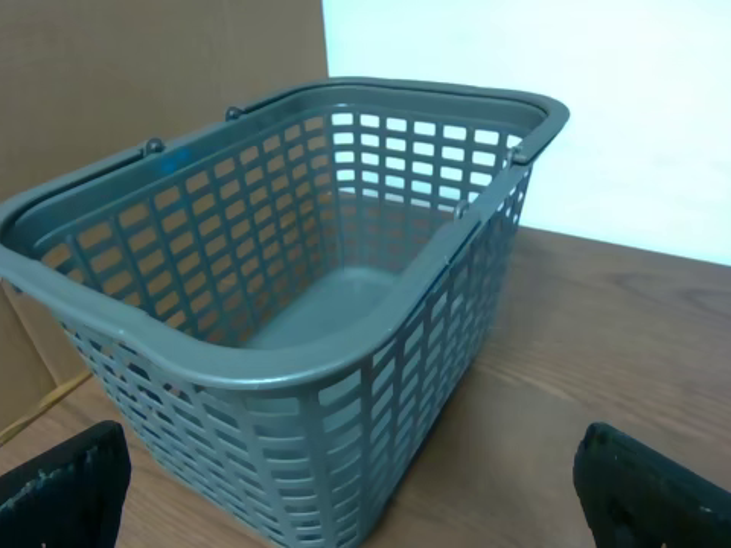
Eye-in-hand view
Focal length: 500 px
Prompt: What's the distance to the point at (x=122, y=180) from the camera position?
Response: 38.7 cm

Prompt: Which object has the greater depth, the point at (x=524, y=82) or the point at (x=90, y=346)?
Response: the point at (x=524, y=82)

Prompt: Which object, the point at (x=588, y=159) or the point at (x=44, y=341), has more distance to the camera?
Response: the point at (x=588, y=159)

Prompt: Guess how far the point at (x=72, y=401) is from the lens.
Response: 55.3 cm

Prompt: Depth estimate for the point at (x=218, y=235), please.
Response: 49.0 cm

